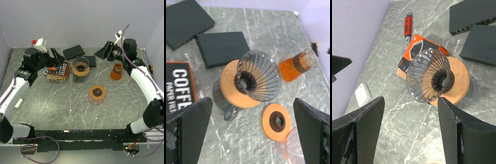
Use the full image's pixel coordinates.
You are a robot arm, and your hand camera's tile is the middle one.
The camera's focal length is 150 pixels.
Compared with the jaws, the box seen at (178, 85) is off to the left.
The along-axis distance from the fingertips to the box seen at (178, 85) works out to 11.7 cm.
